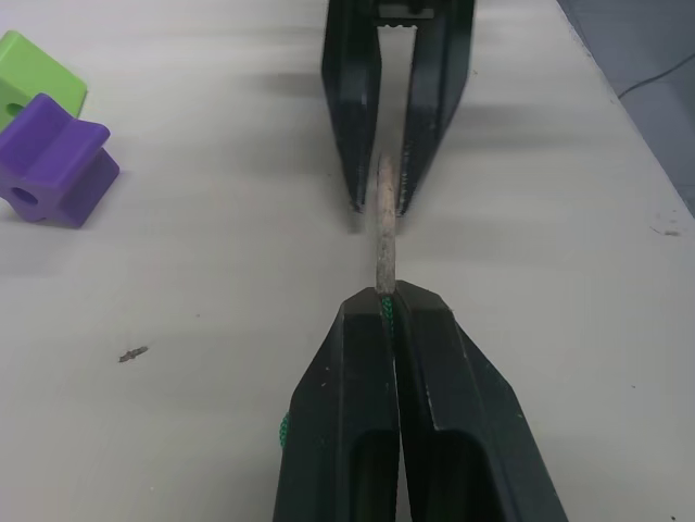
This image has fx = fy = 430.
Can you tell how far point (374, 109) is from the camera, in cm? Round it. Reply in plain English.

The depth is 14 centimeters.

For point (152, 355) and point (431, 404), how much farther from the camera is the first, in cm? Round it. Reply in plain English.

Looks like 7 centimeters.

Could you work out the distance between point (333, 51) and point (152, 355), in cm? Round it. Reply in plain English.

approx 11 centimeters

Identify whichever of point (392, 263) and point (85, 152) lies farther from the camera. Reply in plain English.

Point (85, 152) sits farther back.

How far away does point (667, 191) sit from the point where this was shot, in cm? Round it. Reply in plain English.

Around 15 centimeters.

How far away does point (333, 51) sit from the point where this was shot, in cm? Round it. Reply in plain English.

The depth is 14 centimeters.

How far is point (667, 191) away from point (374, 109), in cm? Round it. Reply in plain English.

I get 11 centimeters.

